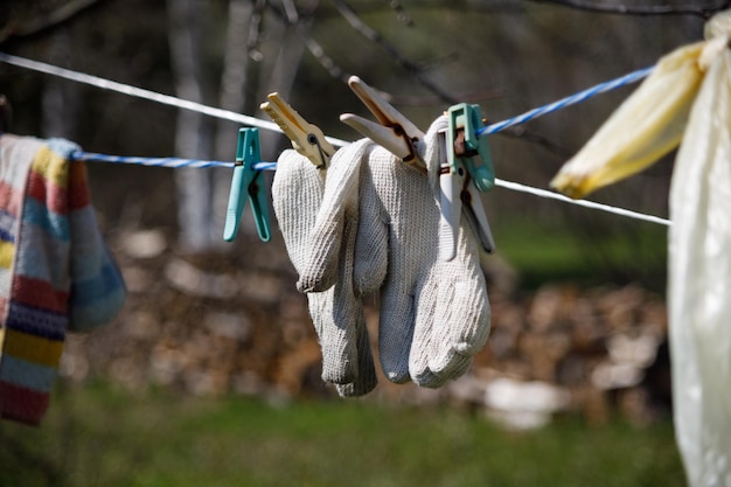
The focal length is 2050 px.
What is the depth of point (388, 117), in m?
1.273
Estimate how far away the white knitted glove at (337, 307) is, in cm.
132.2
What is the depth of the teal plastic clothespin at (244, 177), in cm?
137.9
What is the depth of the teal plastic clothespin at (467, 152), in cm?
126.3
